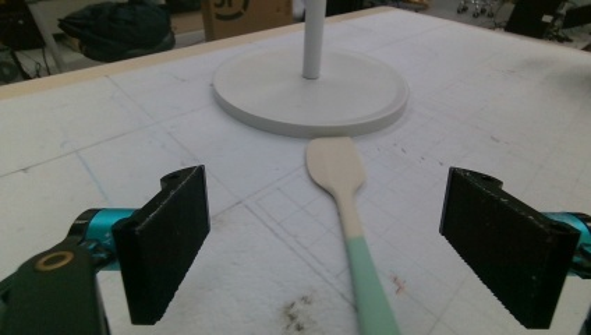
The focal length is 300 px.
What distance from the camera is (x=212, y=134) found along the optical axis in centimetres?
25.6

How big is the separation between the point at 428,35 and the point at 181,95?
44.0cm

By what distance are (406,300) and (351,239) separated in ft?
0.141

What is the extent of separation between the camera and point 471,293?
151 millimetres

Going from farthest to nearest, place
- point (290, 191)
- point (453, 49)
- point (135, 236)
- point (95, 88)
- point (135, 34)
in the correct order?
1. point (135, 34)
2. point (453, 49)
3. point (95, 88)
4. point (290, 191)
5. point (135, 236)

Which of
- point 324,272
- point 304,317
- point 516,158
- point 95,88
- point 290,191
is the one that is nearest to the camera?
point 304,317

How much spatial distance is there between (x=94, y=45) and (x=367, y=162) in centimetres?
109.2

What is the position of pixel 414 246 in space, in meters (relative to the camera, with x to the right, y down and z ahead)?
(0.070, 0.046, 0.175)

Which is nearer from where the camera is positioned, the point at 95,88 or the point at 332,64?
the point at 95,88

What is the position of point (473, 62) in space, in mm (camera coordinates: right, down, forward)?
(256, -149, 427)

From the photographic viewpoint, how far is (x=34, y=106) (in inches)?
10.88

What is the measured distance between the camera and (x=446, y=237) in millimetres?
105

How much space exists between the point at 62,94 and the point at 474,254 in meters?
0.366

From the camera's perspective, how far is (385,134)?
269 mm

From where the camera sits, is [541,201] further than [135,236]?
Yes

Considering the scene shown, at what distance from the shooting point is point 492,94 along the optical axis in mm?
346

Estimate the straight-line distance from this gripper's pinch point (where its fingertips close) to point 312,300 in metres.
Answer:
0.067

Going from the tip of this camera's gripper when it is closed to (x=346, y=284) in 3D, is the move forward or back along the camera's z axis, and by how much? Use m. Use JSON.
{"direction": "forward", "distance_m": 0.041}

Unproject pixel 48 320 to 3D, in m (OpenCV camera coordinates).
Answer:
(-0.036, 0.023, 0.044)

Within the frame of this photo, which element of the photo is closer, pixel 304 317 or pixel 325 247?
pixel 304 317

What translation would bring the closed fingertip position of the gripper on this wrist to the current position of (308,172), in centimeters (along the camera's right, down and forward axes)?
(0.0, -0.2, 11.1)

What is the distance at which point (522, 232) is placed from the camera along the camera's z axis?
0.070 meters

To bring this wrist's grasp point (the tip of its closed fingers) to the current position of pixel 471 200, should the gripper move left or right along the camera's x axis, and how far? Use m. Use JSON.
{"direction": "right", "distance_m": 0.042}

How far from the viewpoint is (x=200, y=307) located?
0.139m

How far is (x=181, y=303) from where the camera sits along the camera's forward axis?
0.140 metres

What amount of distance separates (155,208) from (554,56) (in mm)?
612

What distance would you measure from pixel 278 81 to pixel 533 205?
24.2cm
